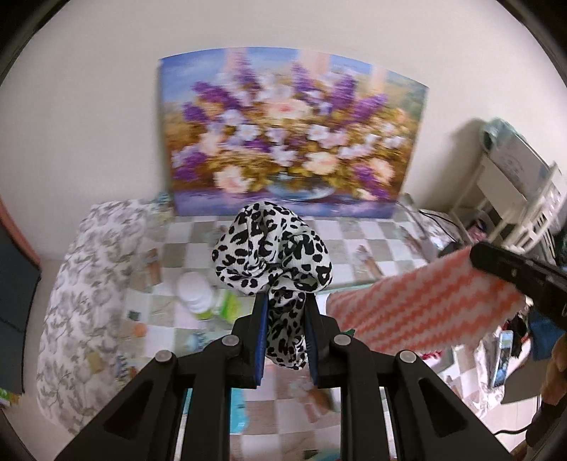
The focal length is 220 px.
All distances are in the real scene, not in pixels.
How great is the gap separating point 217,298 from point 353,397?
0.328 m

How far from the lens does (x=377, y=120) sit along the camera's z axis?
400mm

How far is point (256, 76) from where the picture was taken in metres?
0.331

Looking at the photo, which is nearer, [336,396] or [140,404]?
[140,404]

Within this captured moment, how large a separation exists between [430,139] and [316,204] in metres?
0.412

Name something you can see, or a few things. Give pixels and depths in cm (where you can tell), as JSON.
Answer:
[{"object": "striped cloth", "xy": [421, 305]}, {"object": "counter", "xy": [358, 234], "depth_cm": 53.6}, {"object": "spotted scarf", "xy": [273, 248], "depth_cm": 11.1}, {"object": "white-lidded jar", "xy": [193, 291], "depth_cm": 30.8}, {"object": "floral painting", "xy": [291, 131], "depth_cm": 41.7}]

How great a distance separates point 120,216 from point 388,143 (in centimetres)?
75.6

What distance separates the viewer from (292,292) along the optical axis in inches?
4.39

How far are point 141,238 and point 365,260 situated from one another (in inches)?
21.13

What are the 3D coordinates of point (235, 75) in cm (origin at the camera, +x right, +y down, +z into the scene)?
(-9.3, -33.0, 32.5)

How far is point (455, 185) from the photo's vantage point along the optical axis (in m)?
0.600

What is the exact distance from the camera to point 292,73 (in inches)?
13.07

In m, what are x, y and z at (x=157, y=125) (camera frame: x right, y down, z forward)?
(-0.308, -0.291, 0.412)

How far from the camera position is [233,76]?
32.6 cm

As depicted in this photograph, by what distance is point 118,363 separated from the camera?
0.279 metres

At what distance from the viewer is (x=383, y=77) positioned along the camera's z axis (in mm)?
331

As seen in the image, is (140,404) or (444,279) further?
(444,279)

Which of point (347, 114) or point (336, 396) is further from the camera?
point (347, 114)
